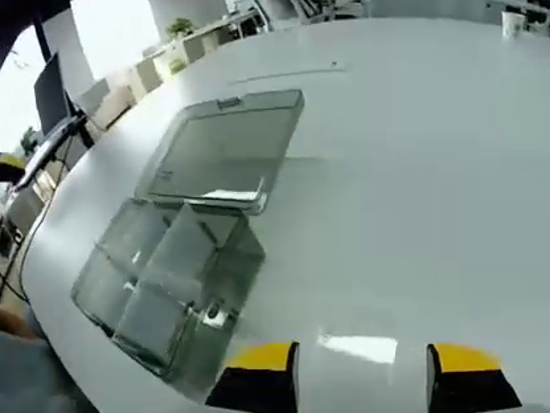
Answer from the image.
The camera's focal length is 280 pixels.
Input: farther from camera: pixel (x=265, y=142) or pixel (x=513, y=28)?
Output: Comparing pixel (x=265, y=142) with pixel (x=513, y=28), the object at greater depth is pixel (x=513, y=28).
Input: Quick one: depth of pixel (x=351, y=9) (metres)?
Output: The estimated depth of pixel (x=351, y=9) from the camera is 2.220 m.
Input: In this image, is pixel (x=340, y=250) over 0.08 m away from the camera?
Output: Yes.
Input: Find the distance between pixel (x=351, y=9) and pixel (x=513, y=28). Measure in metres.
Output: The real-world distance between pixel (x=351, y=9) and pixel (x=513, y=28) is approximately 2.288 m.
